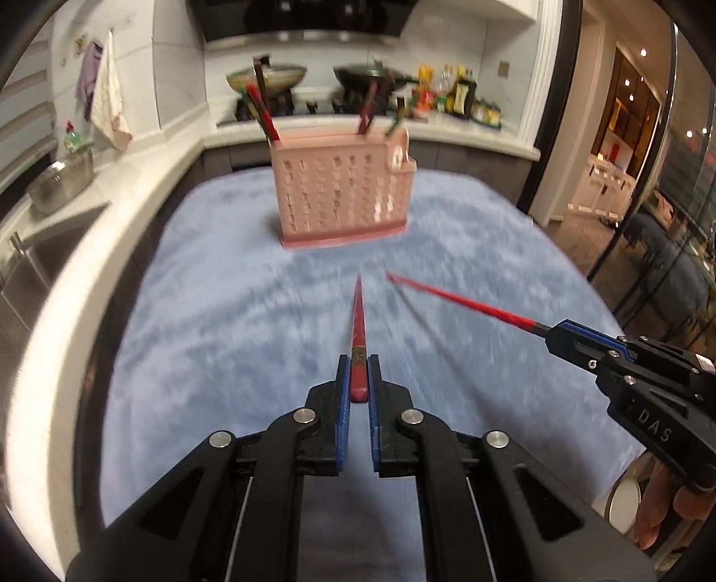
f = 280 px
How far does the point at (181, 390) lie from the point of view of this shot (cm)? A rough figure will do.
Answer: About 20 cm from the camera.
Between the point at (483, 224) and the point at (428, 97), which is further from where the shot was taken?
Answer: I think the point at (428, 97).
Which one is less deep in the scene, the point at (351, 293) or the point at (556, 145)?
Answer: The point at (351, 293) is nearer.
